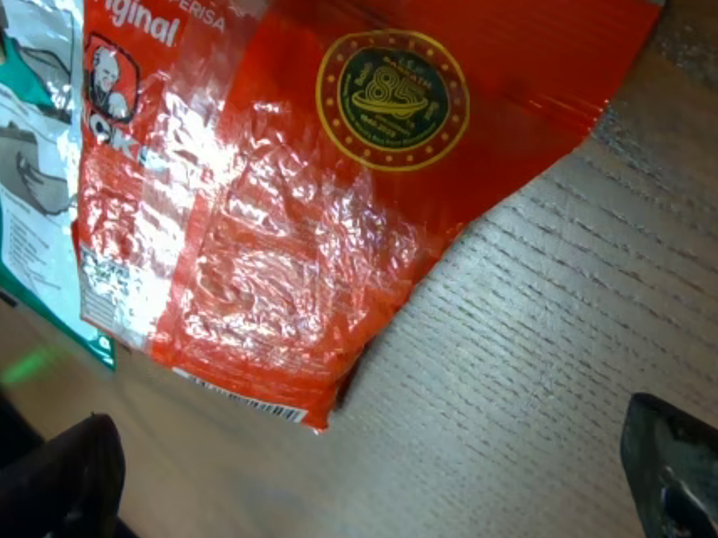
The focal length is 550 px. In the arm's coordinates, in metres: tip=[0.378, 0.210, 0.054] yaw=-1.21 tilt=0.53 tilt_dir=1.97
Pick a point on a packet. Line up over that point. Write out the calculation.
Packet: pixel (334, 94)
Going straight down, the gripper lands at: (483, 292)
Error right in the picture ≈ -0.021 m
Error up in the picture ≈ 0.054 m
Picture right, in the arm's axes = (cos(yaw), sin(yaw)) = (cos(-1.21), sin(-1.21)) = (0.353, -0.936)
Picture up, in the arm's axes = (-sin(yaw), cos(yaw)) = (0.936, 0.353)
Move = error right * picture right + error up * picture up = -0.021 * (0.353, -0.936) + 0.054 * (0.936, 0.353) = (0.043, 0.039) m
New position = tip + move = (0.378, 0.210) + (0.043, 0.039) = (0.421, 0.249) m
Distance to move = sqrt(0.043^2 + 0.039^2) = 0.058 m
Already lined up (within 0.02 m)? 0.058 >= 0.02, so no
